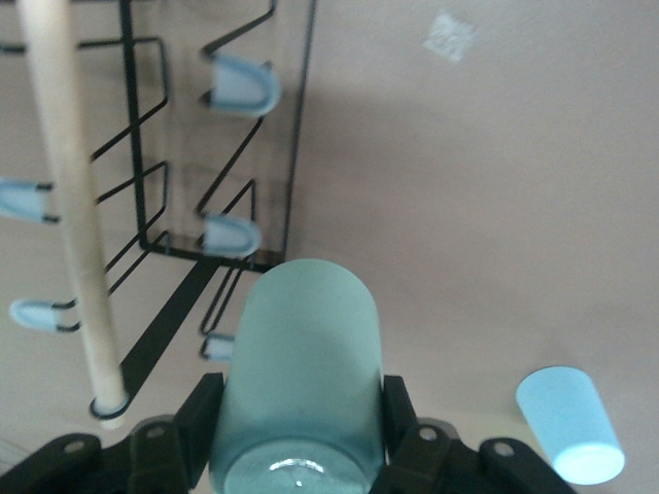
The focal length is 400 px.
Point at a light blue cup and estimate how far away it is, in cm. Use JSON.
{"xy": [568, 425], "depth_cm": 34.8}
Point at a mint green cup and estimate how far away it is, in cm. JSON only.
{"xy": [297, 377], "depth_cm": 13.7}
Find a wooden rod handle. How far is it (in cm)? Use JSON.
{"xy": [72, 205], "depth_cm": 15.6}
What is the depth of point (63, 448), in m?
0.103
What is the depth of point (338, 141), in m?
0.308
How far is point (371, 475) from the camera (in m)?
0.126
